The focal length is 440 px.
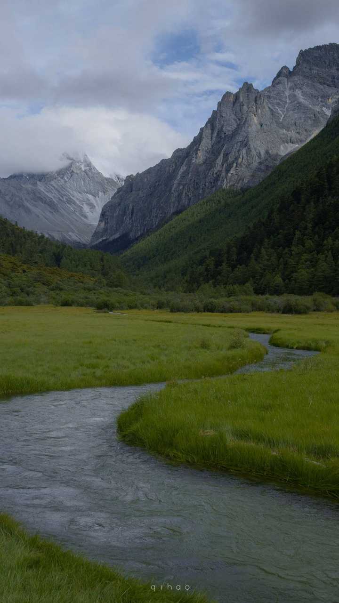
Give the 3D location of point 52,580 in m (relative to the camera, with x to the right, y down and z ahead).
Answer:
(-1.69, 4.03, 6.38)

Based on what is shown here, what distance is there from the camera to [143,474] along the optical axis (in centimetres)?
1220

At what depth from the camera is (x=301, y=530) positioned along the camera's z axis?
351 inches

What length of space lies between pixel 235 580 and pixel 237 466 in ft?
17.7

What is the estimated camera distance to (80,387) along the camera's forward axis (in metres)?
25.8

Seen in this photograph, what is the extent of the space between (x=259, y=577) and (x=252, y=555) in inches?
25.5

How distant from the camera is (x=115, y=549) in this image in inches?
321

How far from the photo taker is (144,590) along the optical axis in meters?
6.52

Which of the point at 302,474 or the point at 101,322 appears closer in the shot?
the point at 302,474

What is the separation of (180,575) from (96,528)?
90.2 inches

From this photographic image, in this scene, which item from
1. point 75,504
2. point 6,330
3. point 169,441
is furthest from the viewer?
point 6,330

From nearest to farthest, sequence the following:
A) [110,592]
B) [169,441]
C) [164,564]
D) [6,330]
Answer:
[110,592] → [164,564] → [169,441] → [6,330]

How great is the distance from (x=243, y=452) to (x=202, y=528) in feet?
13.4

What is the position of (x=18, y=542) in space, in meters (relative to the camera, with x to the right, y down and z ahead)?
(-2.61, 4.17, 7.62)

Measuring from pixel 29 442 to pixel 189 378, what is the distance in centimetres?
1599

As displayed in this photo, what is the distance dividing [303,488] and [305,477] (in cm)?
29

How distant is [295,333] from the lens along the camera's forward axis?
179ft

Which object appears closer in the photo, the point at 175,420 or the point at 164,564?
the point at 164,564

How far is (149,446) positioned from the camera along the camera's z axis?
1459 cm

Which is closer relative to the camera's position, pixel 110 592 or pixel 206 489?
pixel 110 592

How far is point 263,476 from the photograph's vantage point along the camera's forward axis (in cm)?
1191

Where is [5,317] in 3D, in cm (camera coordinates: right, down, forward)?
(-2854, 287, 7700)

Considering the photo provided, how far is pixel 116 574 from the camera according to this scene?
6.93 metres
